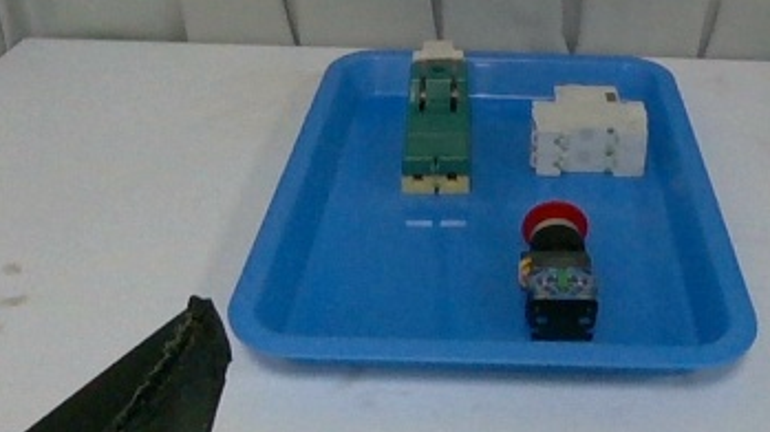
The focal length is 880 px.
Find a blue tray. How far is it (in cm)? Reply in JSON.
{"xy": [365, 272], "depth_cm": 51.0}
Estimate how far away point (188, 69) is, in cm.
73.2
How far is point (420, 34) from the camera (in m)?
0.744
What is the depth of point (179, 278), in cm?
50.7
